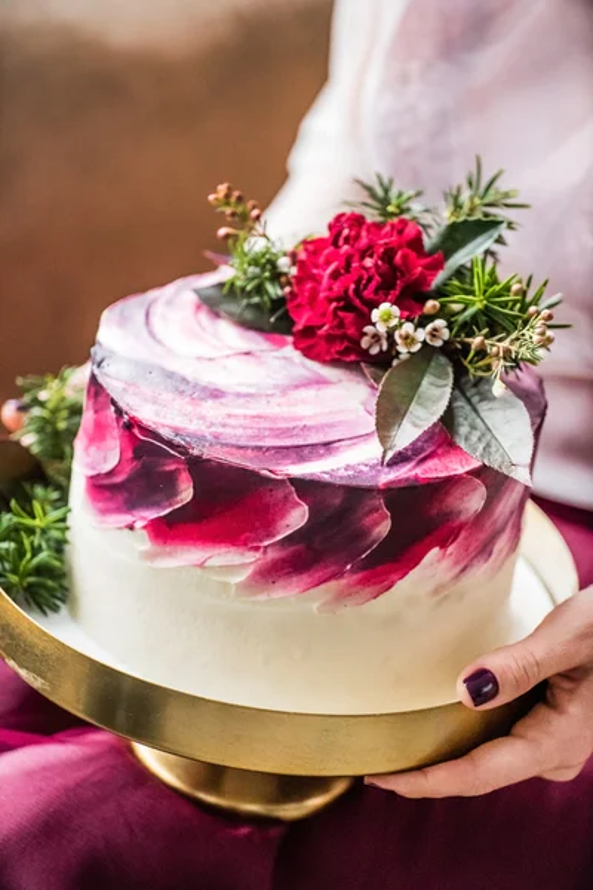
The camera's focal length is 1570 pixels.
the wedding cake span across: 190 millimeters.
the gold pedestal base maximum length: 86 millimeters.
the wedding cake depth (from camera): 565 millimeters.
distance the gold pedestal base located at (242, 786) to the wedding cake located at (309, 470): 156 millimeters.
